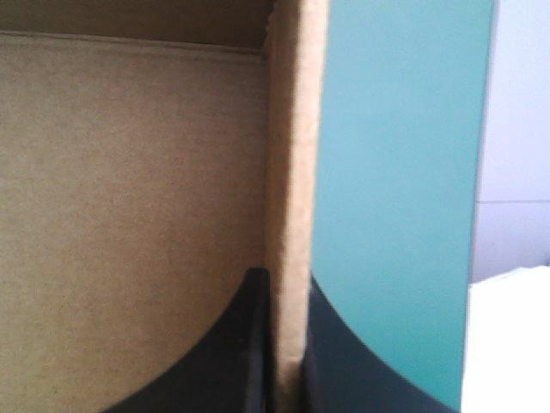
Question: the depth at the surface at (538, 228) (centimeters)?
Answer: 59.5 cm

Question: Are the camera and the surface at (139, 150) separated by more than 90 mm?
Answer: Yep

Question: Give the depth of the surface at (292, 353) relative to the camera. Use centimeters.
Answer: 7.9 cm

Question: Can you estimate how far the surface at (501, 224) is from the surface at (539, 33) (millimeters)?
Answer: 264 mm

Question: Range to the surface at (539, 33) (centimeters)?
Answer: 58.4 cm

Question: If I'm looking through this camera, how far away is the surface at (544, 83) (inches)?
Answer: 23.1 in

